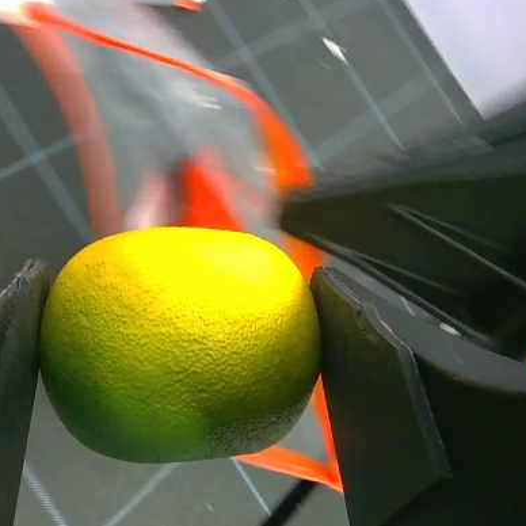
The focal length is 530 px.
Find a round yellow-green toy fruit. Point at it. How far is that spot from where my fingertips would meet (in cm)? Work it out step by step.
Where the fingertips would meet: at (181, 278), depth ≈ 14.9 cm
Round yellow-green toy fruit: at (179, 342), depth ≈ 11.0 cm
Ahead = object depth - fingertip depth = 11.0 - 14.9 = -3.9 cm
Right of the fingertips ≈ 0.0 cm
Down from the fingertips ≈ 0.8 cm
Distance = sqrt(ahead^2 + right^2 + down^2) = sqrt((-3.9)^2 + 0.0^2 + 0.8^2) = 4.0 cm
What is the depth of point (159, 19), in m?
0.430
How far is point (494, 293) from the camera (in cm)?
16.2
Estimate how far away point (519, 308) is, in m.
0.155
